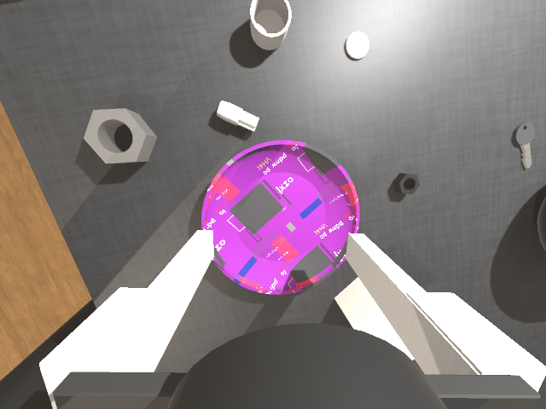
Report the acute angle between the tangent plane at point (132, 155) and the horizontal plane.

1 degree

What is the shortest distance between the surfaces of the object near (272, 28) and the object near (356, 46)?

0.052 metres

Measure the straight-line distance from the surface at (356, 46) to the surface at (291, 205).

0.149 metres

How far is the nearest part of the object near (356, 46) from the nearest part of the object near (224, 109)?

0.096 metres

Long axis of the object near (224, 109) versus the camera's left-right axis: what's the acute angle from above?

23 degrees

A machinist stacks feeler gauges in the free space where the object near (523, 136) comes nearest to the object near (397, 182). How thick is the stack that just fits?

0.115 metres

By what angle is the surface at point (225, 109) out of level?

5 degrees

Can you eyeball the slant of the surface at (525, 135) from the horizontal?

0 degrees

